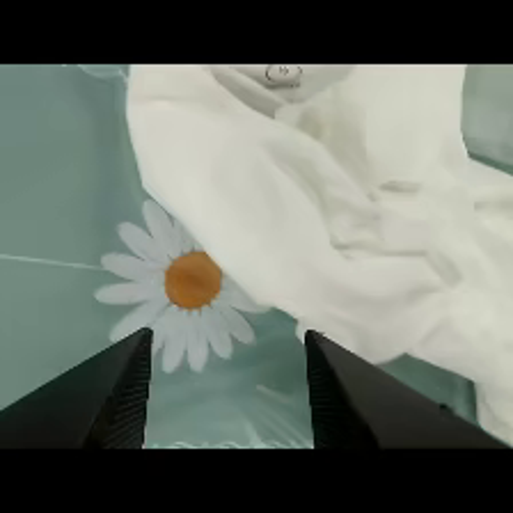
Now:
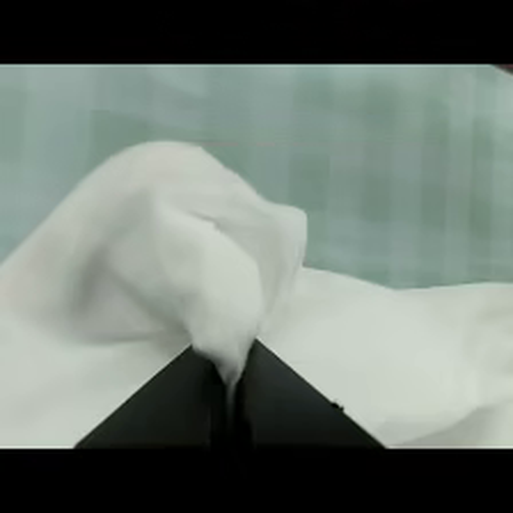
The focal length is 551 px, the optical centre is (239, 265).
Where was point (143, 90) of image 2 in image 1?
out of view
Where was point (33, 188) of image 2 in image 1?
out of view
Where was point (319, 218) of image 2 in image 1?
out of view
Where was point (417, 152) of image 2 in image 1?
out of view
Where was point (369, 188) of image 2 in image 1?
out of view
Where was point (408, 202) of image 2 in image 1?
out of view
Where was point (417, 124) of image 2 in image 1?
out of view
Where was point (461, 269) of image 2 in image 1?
out of view
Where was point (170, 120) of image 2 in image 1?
out of view
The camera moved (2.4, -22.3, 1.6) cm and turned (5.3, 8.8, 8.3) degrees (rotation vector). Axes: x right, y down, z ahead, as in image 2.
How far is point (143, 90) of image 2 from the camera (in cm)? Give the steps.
Same point in image 1: out of view, so can't triangulate
Depth by eye ~ 35.2 cm
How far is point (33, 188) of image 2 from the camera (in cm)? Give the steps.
Same point in image 1: out of view, so can't triangulate
Depth by eye ~ 31.3 cm
